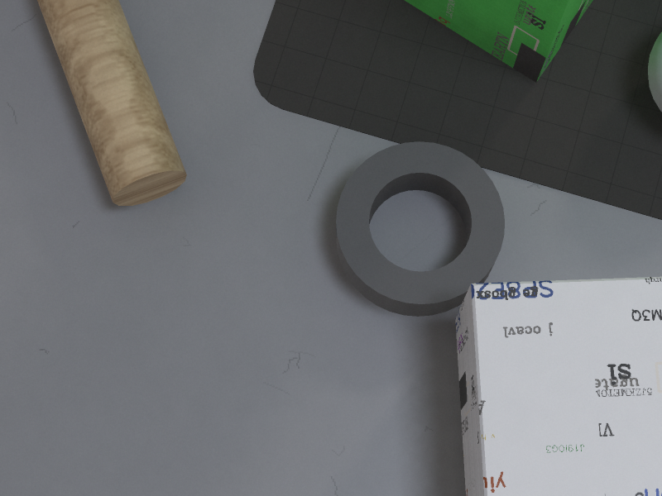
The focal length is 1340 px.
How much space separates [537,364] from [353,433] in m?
0.075

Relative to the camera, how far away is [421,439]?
0.419 m

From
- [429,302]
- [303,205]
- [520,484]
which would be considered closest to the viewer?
[520,484]

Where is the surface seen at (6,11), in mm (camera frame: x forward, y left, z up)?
(455, 111, 80)

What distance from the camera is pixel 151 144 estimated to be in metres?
0.418

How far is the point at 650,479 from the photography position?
1.189 feet

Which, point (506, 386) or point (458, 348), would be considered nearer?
point (506, 386)

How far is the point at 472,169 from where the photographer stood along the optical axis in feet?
1.380

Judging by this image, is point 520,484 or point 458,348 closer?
point 520,484

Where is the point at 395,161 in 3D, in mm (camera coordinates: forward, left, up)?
(421, -20, 27)

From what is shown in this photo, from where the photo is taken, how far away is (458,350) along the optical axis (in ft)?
1.383

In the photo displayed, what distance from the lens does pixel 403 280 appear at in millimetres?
412

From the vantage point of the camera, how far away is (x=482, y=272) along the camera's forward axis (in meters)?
0.412

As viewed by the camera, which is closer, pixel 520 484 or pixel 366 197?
pixel 520 484

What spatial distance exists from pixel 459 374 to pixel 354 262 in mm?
49

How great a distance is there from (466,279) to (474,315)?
3.9 centimetres

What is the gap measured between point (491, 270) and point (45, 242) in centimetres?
14.5

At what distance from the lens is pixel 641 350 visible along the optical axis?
0.371 m

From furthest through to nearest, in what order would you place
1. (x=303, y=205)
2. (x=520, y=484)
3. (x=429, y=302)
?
1. (x=303, y=205)
2. (x=429, y=302)
3. (x=520, y=484)

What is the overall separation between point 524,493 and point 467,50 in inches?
6.29

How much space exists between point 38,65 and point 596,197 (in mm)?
191

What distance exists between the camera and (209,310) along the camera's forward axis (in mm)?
429

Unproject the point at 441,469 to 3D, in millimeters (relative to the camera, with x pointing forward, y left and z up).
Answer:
(416, -34, -69)
